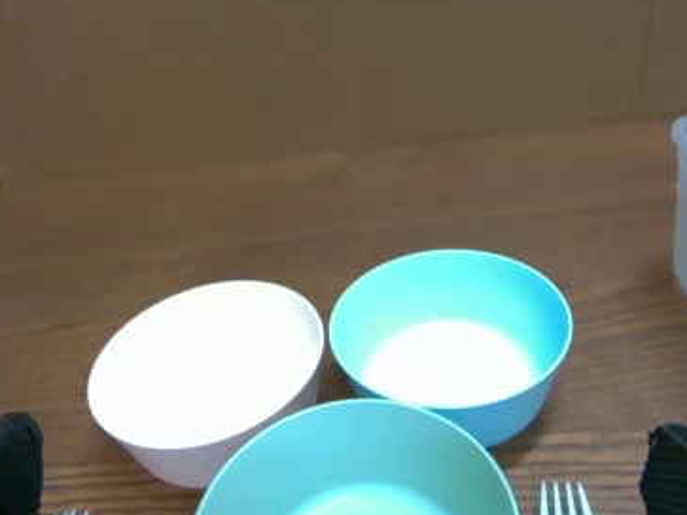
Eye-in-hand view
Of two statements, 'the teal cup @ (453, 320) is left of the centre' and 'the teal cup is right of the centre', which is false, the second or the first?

the first

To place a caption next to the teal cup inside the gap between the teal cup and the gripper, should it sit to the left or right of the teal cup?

left

